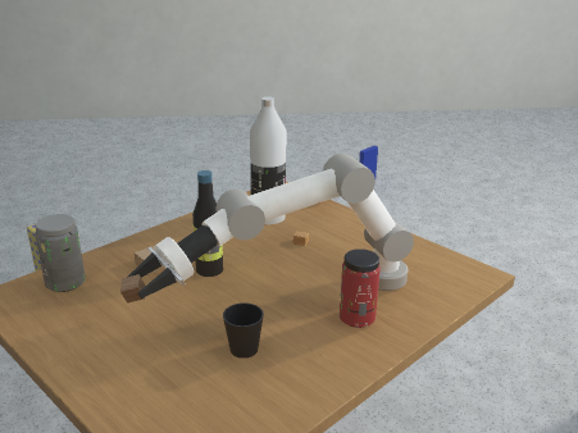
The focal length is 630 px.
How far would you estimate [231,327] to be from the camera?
3.571 ft

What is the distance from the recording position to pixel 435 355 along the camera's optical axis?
7.450ft

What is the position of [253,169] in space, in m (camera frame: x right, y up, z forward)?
(-0.089, 0.113, 1.543)

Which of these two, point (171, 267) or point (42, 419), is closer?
point (171, 267)

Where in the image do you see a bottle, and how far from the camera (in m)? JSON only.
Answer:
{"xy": [268, 151], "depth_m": 1.502}

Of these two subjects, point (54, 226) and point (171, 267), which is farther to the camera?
point (54, 226)

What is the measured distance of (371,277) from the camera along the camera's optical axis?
45.54 inches

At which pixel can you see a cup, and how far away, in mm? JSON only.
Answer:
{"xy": [244, 336], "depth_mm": 1093}

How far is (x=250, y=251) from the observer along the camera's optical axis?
1.466 metres

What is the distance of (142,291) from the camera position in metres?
1.104

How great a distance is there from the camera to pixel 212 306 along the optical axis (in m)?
1.266

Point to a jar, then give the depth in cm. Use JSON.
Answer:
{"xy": [59, 253], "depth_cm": 125.9}

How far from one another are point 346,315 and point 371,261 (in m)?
0.122

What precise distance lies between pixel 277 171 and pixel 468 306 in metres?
0.550

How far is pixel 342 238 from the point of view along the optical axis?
152.8cm

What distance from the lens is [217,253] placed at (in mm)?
1348

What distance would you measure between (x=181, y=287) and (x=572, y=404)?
56.69 inches

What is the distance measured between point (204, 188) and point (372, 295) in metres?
0.401

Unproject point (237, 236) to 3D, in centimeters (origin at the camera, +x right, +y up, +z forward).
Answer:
(-9.7, -3.8, 118.0)
